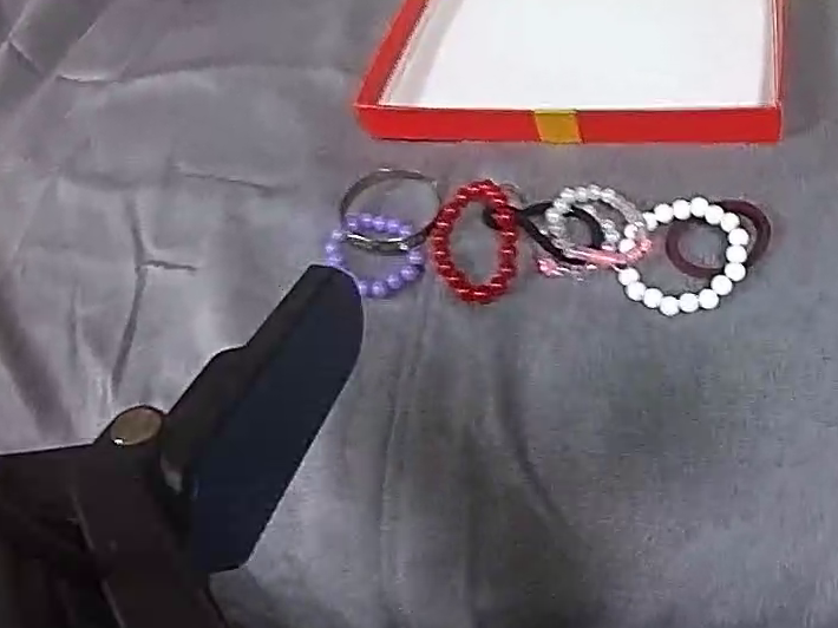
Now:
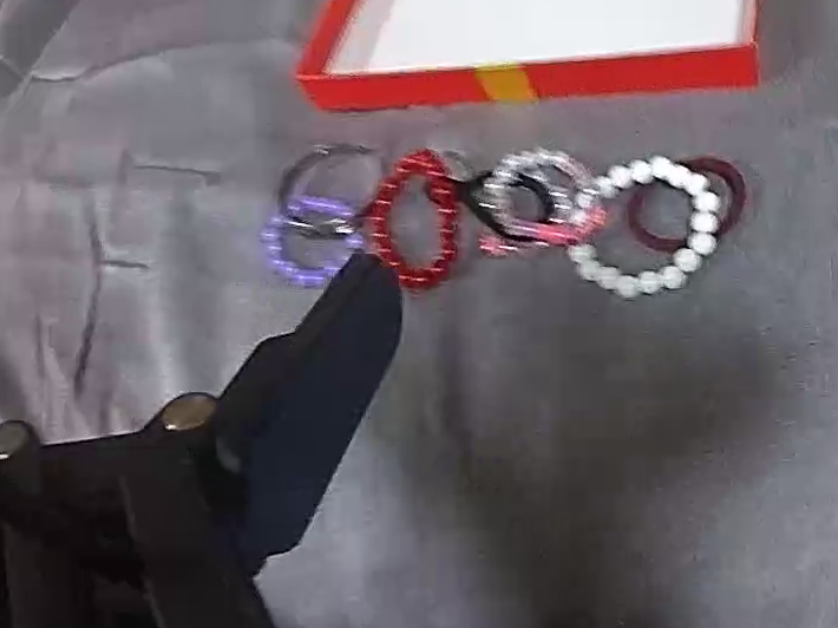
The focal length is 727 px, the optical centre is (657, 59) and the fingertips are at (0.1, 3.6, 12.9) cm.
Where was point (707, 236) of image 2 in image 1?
[739, 266]
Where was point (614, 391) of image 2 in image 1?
[654, 396]
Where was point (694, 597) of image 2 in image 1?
[718, 576]
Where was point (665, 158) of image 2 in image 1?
[703, 199]
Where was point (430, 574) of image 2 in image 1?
[476, 559]
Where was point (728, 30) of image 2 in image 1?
[754, 92]
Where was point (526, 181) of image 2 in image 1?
[578, 212]
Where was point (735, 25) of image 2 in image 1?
[760, 88]
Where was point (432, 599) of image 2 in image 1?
[476, 582]
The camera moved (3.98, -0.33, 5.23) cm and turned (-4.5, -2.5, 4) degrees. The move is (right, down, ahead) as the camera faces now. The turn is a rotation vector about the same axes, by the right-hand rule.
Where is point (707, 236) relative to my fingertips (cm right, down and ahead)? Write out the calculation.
Match in image 1: (739, 266)
Lens distortion: small
Without the rotation = (739, 266) rotated by (4.5, 2.5, -4) degrees = (782, 199)
Shift in x = 782 - 707 = 75 px
Pixels from centre = 782 - 657 = 125 px
Depth = (focal length * move right - pixels from centre * move ahead) / shift = (727 * 3.98 - 125 * 5.23) / 75 = (2893.46 - 653.75) / 75 = 2239.71 / 75 = 29.9 cm
Right of the camera = (x - centre x) * depth / focal length = (707 - 657) * 29.9 / 727 = 2.1 cm
Down from the camera = (y - centre y) * depth / focal length = (236 - 59) * 29.9 / 727 = 7.3 cm
Offset = (right, down, depth) - fingertips = (2.1, 7.3, 29.9) - (0.1, 3.6, 12.9) = (2.0, 3.7, 17.0) cm
Would the fingertips close on that exact spot? no
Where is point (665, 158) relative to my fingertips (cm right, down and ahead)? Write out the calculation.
Match in image 1: (703, 199)
Lens distortion: small
Without the rotation = (703, 199) rotated by (4.5, 2.5, -4) degrees = (742, 136)
Shift in x = 742 - 665 = 77 px
Pixels from centre = 742 - 657 = 85 px
Depth = (focal length * move right - pixels from centre * move ahead) / shift = (727 * 3.98 - 85 * 5.23) / 77 = (2893.46 - 444.55) / 77 = 2448.91 / 77 = 31.8 cm
Right of the camera = (x - centre x) * depth / focal length = (665 - 657) * 31.8 / 727 = 0.3 cm
Down from the camera = (y - centre y) * depth / focal length = (158 - 59) * 31.8 / 727 = 4.3 cm
Offset = (right, down, depth) - fingertips = (0.3, 4.3, 31.8) - (0.1, 3.6, 12.9) = (0.2, 0.7, 18.9) cm
Would the fingertips close on that exact spot? no
